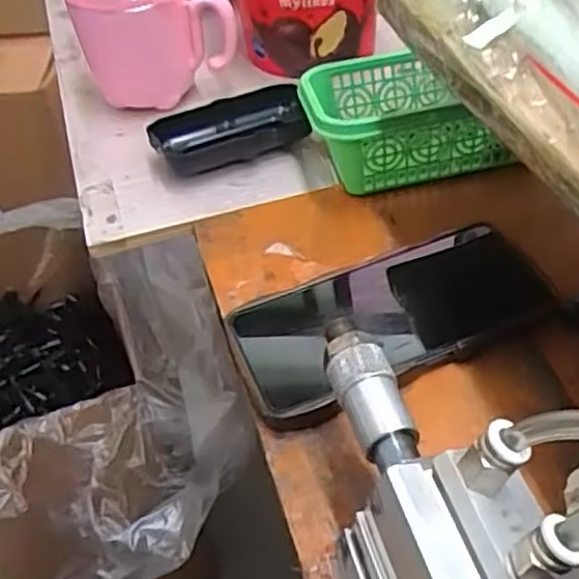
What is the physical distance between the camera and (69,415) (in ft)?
2.277

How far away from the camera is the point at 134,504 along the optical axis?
687mm

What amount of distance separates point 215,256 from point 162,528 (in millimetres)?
321

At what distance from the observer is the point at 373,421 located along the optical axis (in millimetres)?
252

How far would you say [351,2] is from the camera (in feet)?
1.738

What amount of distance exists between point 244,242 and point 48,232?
0.533 m

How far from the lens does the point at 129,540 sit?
0.640 metres

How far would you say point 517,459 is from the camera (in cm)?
19.6

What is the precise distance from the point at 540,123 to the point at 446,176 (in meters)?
0.192

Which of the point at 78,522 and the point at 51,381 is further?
the point at 51,381

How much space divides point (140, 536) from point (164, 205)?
0.323 metres

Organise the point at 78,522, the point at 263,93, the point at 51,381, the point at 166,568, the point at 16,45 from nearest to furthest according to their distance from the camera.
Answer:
the point at 263,93
the point at 166,568
the point at 78,522
the point at 51,381
the point at 16,45

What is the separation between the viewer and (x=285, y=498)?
312 millimetres

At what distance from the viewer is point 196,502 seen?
659 mm

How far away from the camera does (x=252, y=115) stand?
1.701 ft

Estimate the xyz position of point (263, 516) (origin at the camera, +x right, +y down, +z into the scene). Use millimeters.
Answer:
(-27, 264, 824)

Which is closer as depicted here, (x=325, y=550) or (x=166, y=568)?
(x=325, y=550)

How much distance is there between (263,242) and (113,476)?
0.352 metres

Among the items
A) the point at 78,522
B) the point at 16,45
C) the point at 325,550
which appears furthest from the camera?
the point at 16,45

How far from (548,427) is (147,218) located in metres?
0.329

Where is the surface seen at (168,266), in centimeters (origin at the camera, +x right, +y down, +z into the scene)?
(-13.9, -2.6, 86.0)

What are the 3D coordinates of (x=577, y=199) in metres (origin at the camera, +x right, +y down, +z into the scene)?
(0.101, -0.032, 0.238)

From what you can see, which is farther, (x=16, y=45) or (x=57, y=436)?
(x=16, y=45)
